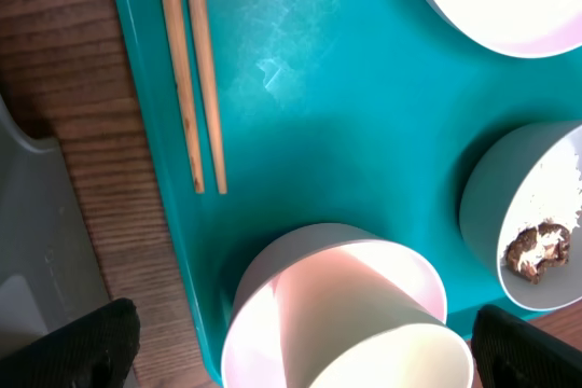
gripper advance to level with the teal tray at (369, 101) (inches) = 4.7
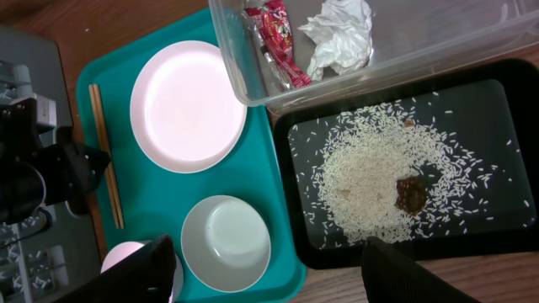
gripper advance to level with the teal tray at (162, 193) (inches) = 11.0
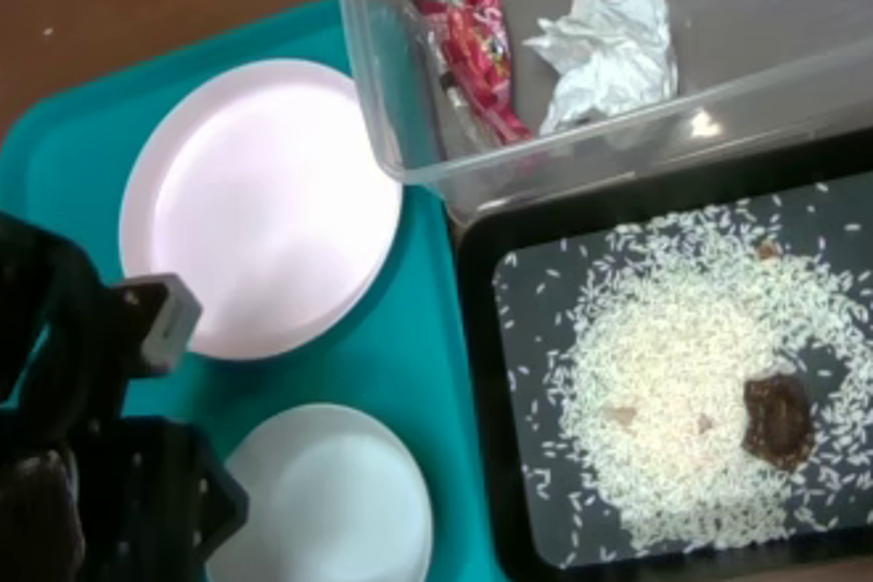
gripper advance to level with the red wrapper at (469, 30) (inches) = 16.9
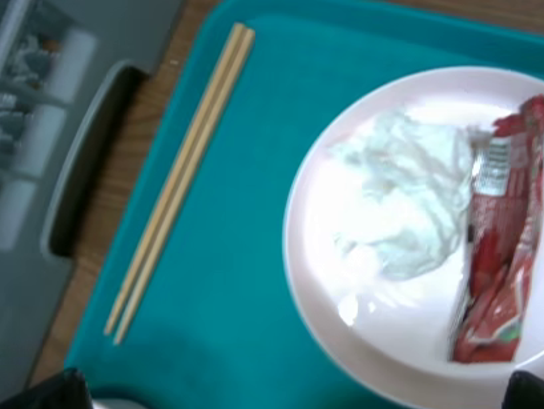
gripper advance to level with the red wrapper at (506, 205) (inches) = 5.4
